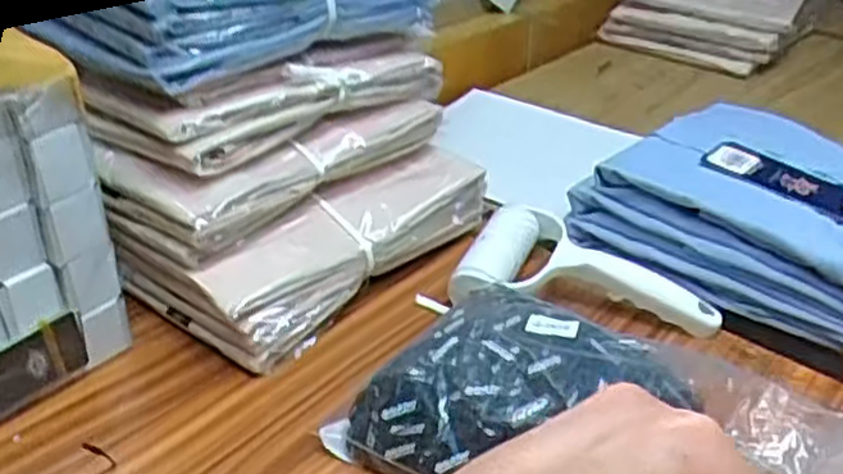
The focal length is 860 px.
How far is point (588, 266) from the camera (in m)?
0.630
